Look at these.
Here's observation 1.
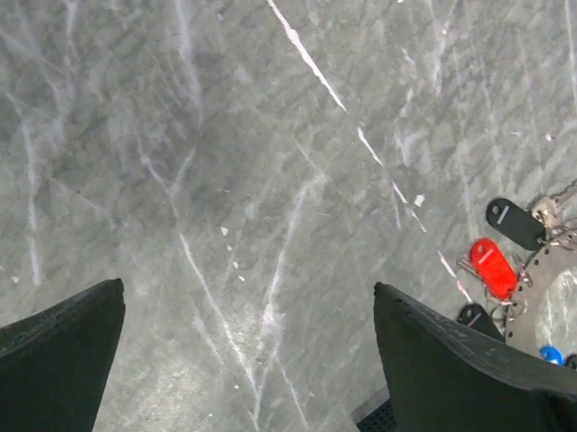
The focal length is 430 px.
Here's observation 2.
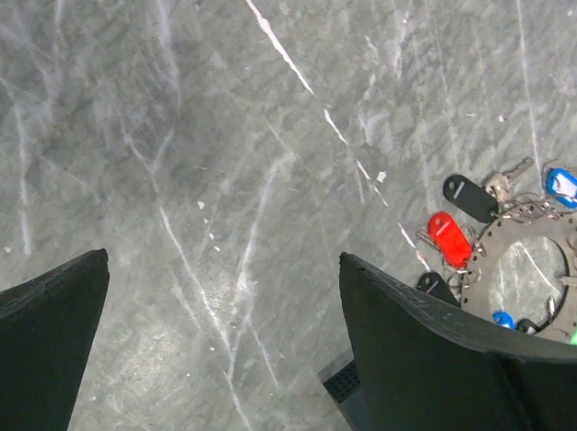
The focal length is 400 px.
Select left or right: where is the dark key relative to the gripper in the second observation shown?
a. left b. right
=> b
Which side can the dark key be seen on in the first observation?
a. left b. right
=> b
